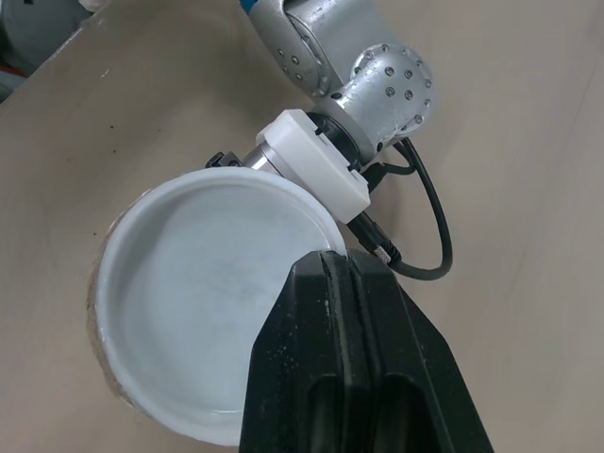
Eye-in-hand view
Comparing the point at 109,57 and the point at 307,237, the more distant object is the point at 109,57.
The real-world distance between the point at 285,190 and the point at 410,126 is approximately 13 cm.
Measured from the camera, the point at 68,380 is 19 cm away.
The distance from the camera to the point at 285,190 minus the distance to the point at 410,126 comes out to -10 cm.
